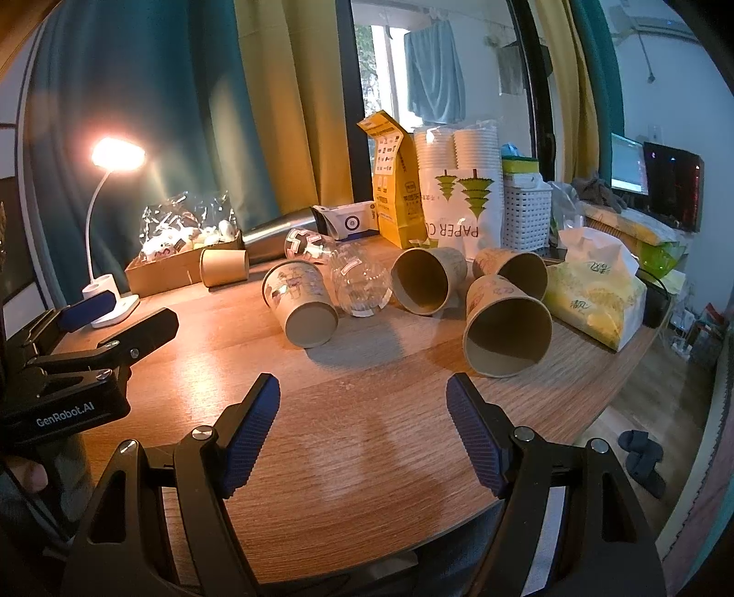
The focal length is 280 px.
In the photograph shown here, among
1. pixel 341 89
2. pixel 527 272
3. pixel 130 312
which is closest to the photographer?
pixel 527 272

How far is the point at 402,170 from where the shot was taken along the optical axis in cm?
45.8

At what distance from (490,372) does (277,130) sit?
1.782 ft

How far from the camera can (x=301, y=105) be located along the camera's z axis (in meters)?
0.460

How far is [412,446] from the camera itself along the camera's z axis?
0.167 meters

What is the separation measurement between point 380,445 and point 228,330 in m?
0.243

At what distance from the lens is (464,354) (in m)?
0.213

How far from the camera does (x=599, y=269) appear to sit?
0.218 m

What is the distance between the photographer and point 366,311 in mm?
326

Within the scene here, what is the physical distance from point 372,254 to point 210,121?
47.8cm

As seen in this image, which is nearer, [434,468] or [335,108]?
[434,468]

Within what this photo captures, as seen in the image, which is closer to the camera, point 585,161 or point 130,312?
point 130,312

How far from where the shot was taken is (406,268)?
317 mm

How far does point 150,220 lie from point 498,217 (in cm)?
66.5

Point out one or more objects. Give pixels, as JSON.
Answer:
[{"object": "clear ribbed plastic cup", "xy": [363, 285]}, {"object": "desk lamp", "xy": [118, 154]}]

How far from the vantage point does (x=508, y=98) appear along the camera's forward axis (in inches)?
55.34

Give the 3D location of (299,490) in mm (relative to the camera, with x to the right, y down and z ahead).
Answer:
(-39, 116, 143)

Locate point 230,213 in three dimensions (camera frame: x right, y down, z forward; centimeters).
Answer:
(-29.2, -19.4, 55.5)
